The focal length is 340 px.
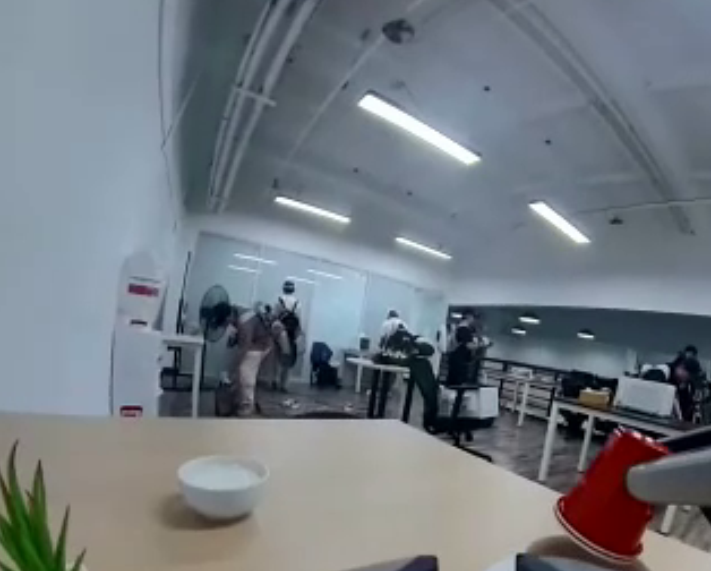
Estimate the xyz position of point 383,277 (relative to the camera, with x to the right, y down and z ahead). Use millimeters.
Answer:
(490, -147, 6276)

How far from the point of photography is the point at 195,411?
320.7 cm

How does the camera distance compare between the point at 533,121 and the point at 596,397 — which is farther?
the point at 533,121

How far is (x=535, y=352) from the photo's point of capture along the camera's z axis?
493.3cm

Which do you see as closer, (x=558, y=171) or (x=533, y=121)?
(x=533, y=121)

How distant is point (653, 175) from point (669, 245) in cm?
156.1

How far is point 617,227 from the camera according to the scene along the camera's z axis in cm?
442.5

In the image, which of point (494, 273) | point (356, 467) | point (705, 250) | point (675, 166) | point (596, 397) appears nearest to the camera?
point (356, 467)

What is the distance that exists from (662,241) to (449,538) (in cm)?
564.4

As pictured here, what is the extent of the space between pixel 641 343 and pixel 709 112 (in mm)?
3381

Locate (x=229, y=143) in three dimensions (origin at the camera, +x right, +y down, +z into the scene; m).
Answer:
(-1.372, -1.530, 3.909)

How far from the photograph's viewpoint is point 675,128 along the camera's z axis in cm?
240.4

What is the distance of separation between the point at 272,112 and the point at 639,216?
199.55 inches

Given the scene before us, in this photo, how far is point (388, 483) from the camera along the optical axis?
46.7 cm

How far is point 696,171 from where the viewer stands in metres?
2.673

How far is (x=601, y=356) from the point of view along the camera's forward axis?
13.963 feet

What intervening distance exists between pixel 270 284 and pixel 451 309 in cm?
317.0

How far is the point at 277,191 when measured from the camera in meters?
5.665

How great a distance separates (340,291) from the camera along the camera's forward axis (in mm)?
6080

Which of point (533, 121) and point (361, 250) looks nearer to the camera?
point (533, 121)

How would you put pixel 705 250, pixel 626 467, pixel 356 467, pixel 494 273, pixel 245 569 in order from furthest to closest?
pixel 494 273 > pixel 705 250 > pixel 356 467 > pixel 245 569 > pixel 626 467

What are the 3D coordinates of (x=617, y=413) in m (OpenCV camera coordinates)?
(1.912, 0.869, 1.904)

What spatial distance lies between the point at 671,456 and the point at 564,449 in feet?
13.685
